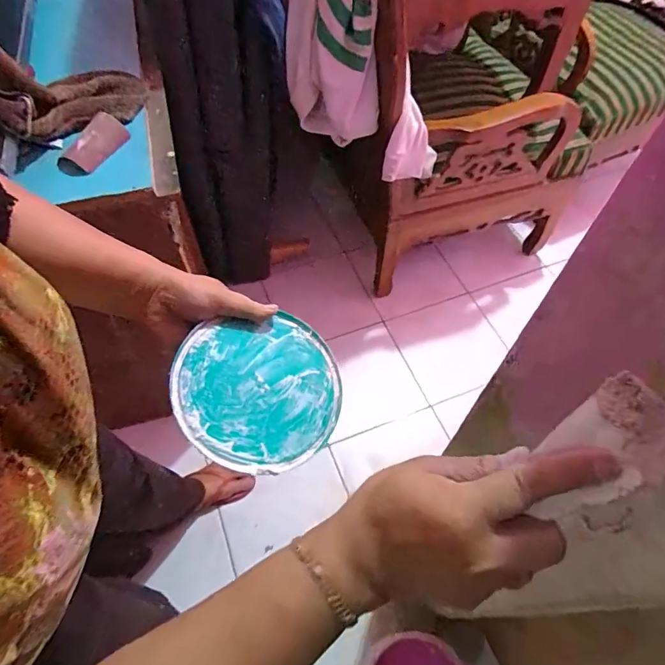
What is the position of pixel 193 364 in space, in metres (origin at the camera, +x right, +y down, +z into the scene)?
(-0.128, 0.030, 0.417)

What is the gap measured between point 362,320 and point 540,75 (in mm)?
912

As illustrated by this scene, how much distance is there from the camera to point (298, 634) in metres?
0.263

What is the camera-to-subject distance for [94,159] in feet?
2.123

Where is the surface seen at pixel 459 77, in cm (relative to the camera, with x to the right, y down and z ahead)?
(36.2, -72.8, 129.4)

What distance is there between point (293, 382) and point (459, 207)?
0.889 metres

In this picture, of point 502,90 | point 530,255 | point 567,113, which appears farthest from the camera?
point 530,255

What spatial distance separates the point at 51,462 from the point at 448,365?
3.807 ft

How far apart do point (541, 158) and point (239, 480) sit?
1.115 meters

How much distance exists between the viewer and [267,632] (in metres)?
0.261

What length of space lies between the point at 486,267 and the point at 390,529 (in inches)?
53.02

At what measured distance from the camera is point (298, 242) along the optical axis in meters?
1.360

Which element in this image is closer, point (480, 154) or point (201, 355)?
point (201, 355)

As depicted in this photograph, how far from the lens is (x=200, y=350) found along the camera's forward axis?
0.425 metres

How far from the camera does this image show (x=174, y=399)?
1.312 feet

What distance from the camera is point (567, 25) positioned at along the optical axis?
1.198 metres

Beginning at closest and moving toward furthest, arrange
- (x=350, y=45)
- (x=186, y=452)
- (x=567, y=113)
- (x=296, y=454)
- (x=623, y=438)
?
(x=623, y=438), (x=296, y=454), (x=350, y=45), (x=567, y=113), (x=186, y=452)

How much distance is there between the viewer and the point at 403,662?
2.767 ft

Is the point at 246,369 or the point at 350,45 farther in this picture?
the point at 350,45

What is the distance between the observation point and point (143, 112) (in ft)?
2.353

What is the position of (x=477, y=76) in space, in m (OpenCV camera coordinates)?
(0.411, -0.726, 1.286)

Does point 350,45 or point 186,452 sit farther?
point 186,452

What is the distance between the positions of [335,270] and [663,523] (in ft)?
3.788
